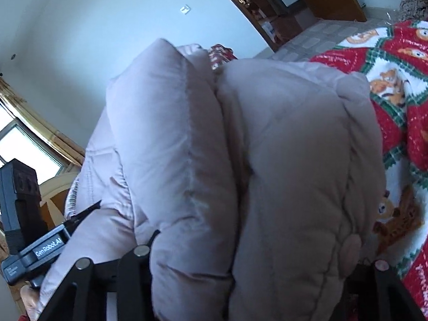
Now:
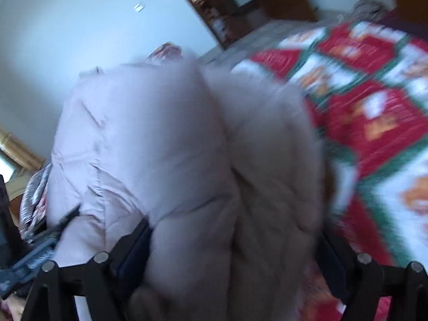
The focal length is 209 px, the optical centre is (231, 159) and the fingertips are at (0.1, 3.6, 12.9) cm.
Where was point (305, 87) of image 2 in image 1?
[377, 93]
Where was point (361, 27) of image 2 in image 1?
[424, 26]
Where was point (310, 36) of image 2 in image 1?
[373, 36]
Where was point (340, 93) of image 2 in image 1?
[416, 104]
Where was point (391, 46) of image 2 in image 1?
out of view
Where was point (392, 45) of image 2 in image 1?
out of view
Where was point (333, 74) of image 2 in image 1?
[405, 80]
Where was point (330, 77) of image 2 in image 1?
[402, 83]
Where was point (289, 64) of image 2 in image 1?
[355, 66]
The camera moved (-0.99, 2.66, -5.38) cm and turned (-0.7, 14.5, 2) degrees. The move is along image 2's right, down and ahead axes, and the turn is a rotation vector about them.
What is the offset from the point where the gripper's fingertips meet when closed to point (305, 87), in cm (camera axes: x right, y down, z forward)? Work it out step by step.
In image 1: (377, 93)
Lens distortion: too large to triangulate
Depth ~ 18.1 cm
Right of the camera ~ 7.0 cm
Down from the camera ~ -6.8 cm
Offset = (right, down, depth) - fingertips = (7.0, -6.8, 18.1) - (0.1, 3.6, 12.9) = (6.9, -10.4, 5.2) cm
Is that point where the fingertips would close? no
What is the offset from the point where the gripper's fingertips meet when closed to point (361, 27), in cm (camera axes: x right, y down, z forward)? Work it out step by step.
In image 1: (424, 26)
Lens distortion: too large to triangulate
Depth ~ 18.5 cm
Right of the camera ~ 16.3 cm
Down from the camera ~ -16.6 cm
Offset = (right, down, depth) - fingertips = (16.3, -16.6, 18.5) - (0.1, 3.6, 12.9) = (16.2, -20.2, 5.6) cm
Is that point where the fingertips would close? no
